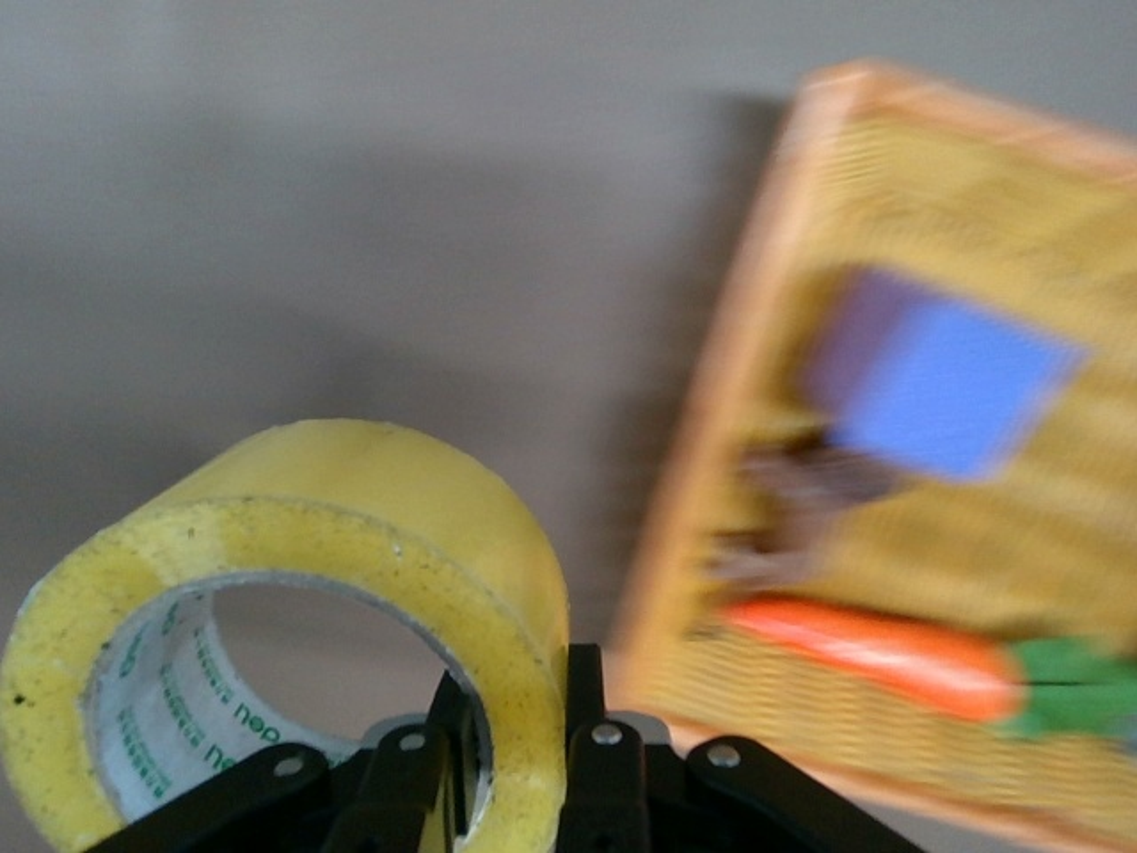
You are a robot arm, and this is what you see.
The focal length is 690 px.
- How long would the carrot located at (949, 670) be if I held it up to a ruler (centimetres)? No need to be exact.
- 15 centimetres
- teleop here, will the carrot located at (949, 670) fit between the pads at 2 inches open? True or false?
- true
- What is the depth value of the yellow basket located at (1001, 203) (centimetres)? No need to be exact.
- 27 centimetres
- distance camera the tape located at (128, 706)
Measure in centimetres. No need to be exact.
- 13 centimetres
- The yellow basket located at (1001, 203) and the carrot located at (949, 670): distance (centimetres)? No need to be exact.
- 22 centimetres
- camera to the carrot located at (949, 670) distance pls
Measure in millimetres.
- 336 millimetres
